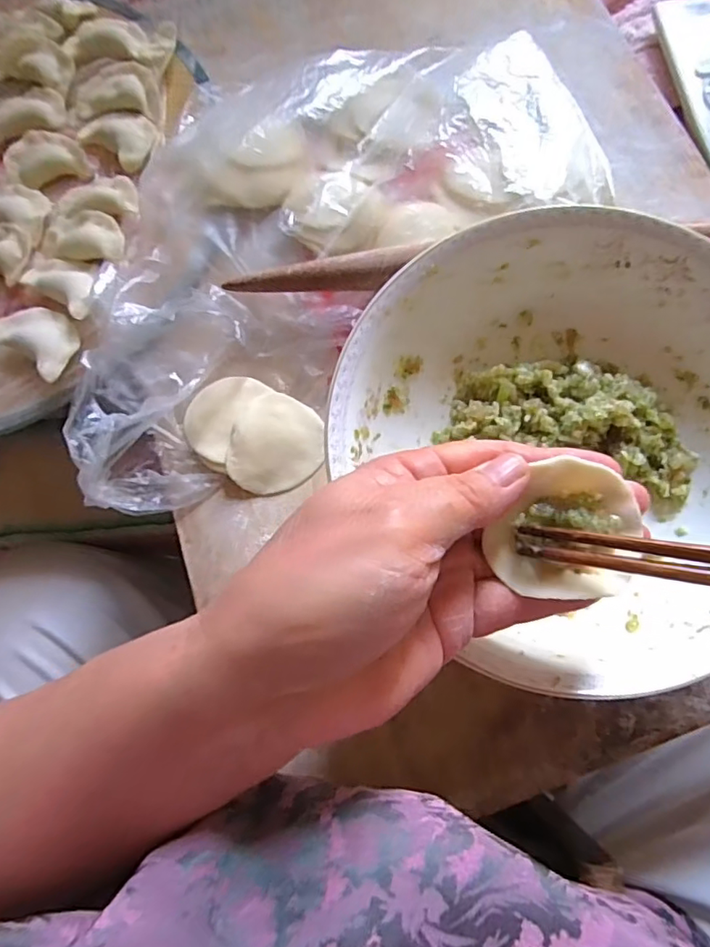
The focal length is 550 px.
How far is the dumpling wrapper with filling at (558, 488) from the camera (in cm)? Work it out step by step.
Endpoints: (483, 530), (645, 530)
Real span ~ 5.7 cm
Span in the image = 645 - 483 = 162 px
Depth = focal length * real span / span in the image = 550 * 5.7 / 162 = 19.4 cm
